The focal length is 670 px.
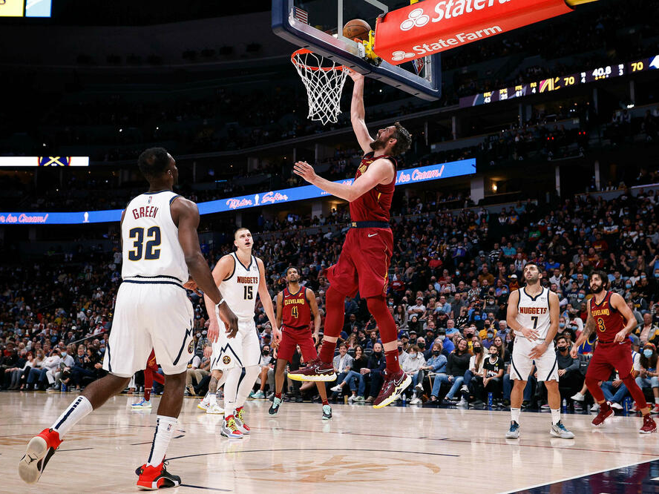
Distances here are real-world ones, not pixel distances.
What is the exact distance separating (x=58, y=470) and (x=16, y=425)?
4.27 metres

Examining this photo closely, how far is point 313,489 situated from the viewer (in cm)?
436

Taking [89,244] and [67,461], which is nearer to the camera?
[67,461]

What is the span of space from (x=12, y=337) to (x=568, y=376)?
20100 millimetres

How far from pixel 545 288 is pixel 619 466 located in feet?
10.6

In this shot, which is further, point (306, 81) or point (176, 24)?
point (176, 24)

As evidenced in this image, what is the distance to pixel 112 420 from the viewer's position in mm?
9742

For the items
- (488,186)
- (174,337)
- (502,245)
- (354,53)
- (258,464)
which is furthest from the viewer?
(488,186)

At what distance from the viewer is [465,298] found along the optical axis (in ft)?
57.7

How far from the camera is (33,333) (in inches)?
996

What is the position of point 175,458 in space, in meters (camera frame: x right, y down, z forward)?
(-1.34, 1.84, 5.80)

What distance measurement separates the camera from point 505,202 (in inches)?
1029

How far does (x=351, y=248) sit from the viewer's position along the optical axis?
5.29 metres

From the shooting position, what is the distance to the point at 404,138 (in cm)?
535

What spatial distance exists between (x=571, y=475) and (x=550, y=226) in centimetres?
1692

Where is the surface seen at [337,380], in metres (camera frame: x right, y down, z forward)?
(0.17, 2.99, 14.85)

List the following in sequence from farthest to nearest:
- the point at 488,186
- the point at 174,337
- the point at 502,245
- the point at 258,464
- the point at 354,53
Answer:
the point at 488,186
the point at 502,245
the point at 354,53
the point at 258,464
the point at 174,337

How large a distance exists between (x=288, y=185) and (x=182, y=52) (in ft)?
45.9

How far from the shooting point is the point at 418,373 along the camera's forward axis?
13.8m

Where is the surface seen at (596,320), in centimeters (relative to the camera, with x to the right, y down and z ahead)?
(377, 104, 941)

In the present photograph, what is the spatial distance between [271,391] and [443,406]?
157 inches

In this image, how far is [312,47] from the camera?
7.39 metres

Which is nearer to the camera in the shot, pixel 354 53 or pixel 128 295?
pixel 128 295
